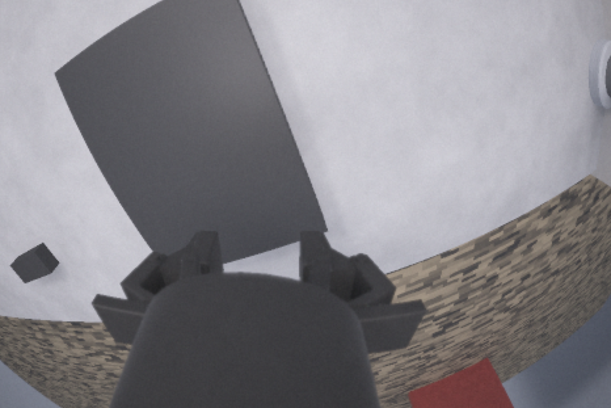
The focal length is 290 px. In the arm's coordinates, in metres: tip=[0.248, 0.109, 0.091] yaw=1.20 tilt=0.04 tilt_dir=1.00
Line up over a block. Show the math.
Block: at (34, 264)
Where the gripper would land: (262, 182)
Error right in the image ≈ -0.277 m
Error up in the image ≈ -0.109 m
Image right, in the arm's axes = (cos(yaw), sin(yaw)) = (cos(1.20), sin(1.20)) = (0.362, 0.932)
Image up, in the arm's axes = (-sin(yaw), cos(yaw)) = (-0.932, 0.362)
Move = error right * image right + error up * image up = -0.277 * (0.362, 0.932) + (-0.109) * (-0.932, 0.362) = (0.001, -0.298) m
New position = tip + move = (0.248, 0.109) + (0.001, -0.298) = (0.249, -0.189) m
Distance to move = sqrt(0.001^2 + (-0.298)^2) = 0.298 m
Lined up to begin with (within 0.02 m)? 0.298 >= 0.02, so no
